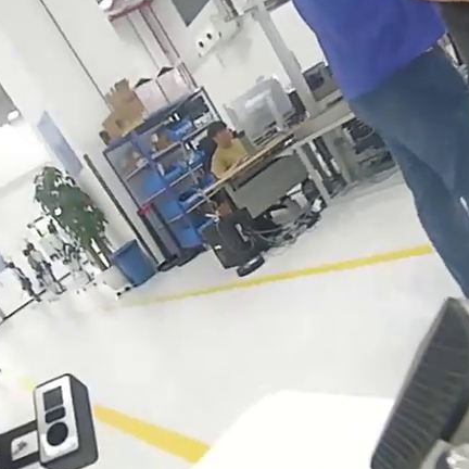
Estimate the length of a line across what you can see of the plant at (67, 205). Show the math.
True size ≈ 124.4 cm
Edge pixels: (38, 176), (109, 246)
Size in the image = sqrt((109 - 38)^2 + (246 - 176)^2) = 100 px
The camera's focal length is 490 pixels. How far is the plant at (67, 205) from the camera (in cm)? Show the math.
Depth = focal length * true size / size in the image = 490 * 124.4 / 100 = 609.6 cm
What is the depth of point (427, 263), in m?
2.315
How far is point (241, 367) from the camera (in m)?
2.497
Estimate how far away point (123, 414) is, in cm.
282.7
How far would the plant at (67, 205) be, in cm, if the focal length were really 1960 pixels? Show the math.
Depth = focal length * true size / size in the image = 1960 * 124.4 / 100 = 2438.2 cm
